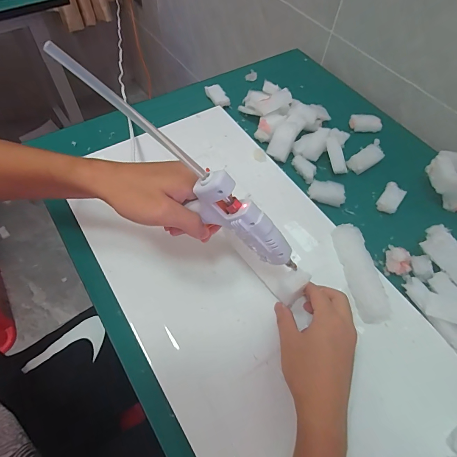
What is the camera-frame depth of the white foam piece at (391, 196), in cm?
47.7
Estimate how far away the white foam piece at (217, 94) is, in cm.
58.2
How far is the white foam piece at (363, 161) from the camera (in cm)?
51.5
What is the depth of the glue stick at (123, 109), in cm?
23.4
